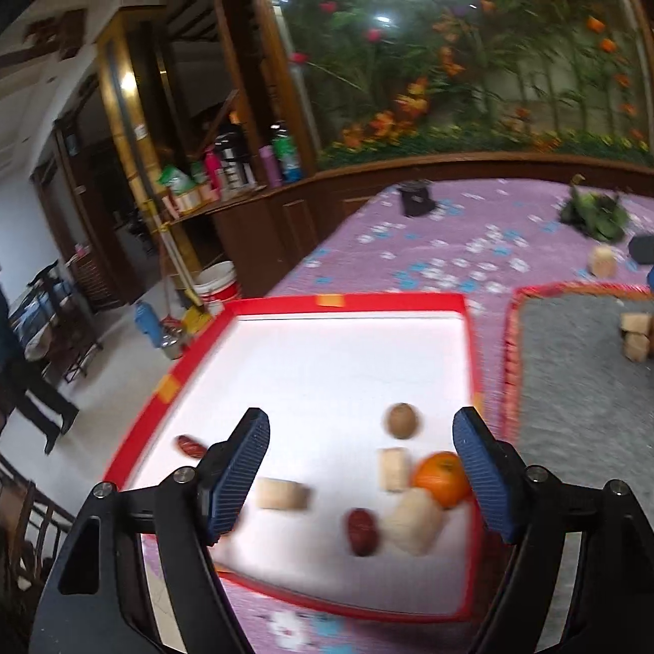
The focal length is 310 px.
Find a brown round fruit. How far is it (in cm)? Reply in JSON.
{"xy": [402, 420], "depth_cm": 18.9}
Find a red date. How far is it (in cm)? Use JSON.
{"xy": [362, 524], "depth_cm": 13.8}
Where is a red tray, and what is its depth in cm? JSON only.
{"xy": [346, 301], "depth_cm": 30.9}
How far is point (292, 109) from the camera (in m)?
1.188
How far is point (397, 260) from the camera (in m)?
0.417
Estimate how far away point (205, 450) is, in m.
0.202
